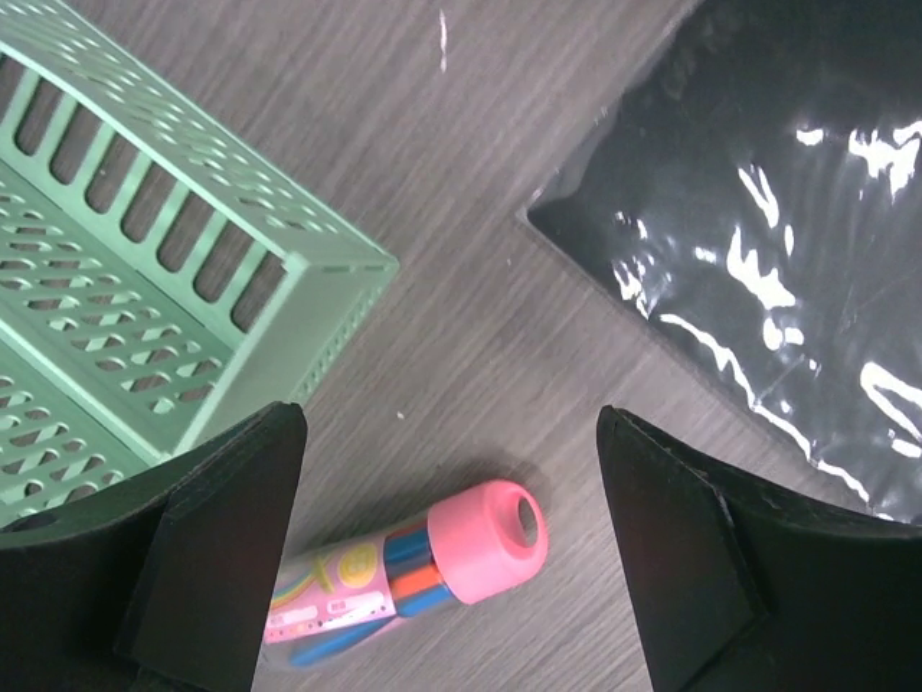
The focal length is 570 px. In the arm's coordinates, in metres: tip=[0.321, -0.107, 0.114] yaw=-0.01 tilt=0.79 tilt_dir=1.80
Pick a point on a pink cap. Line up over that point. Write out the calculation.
Pink cap: pixel (484, 555)
Where the gripper would land: (503, 367)
Offset right in the picture: about 0.000 m
Offset up in the picture: about -0.067 m
Picture right, in the arm's axes = (cos(yaw), sin(yaw)) = (cos(-0.01), sin(-0.01)) = (1.000, -0.010)
Picture up, in the arm's axes = (-sin(yaw), cos(yaw)) = (0.010, 1.000)
Move = offset right * picture right + offset up * picture up = 0.000 * (1.000, -0.010) + (-0.067) * (0.010, 1.000) = (-0.001, -0.067) m
New position = tip + move = (0.321, -0.107) + (-0.001, -0.067) = (0.320, -0.174) m
Distance to move = sqrt((-0.001)^2 + (-0.067)^2) = 0.067 m
Lined up already (within 0.02 m)? 0.067 >= 0.02, so no
